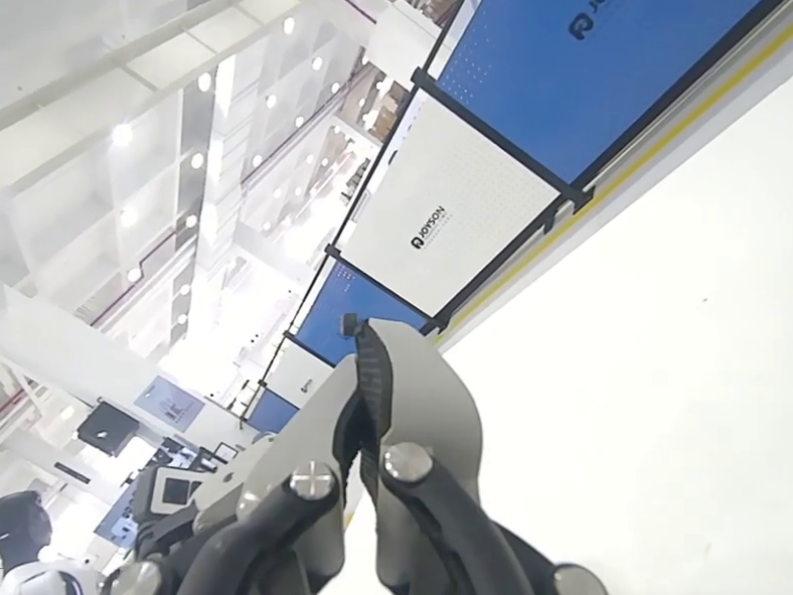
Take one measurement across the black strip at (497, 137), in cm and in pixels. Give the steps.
Physical size ≈ 99.5 cm
Edge pixels: (414, 74), (577, 197)
Size in the image = √((577 − 414)² + (197 − 74)²) = 204 px
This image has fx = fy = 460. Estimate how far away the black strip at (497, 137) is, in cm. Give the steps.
Distance = focal length × physical size / size in the image = 460 × 99.5 / 204 = 224.4 cm
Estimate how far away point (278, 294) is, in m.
7.80
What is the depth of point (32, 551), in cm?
152.9
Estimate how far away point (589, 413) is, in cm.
35.2
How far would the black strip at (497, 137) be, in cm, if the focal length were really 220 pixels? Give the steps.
Distance = focal length × physical size / size in the image = 220 × 99.5 / 204 = 107.3 cm
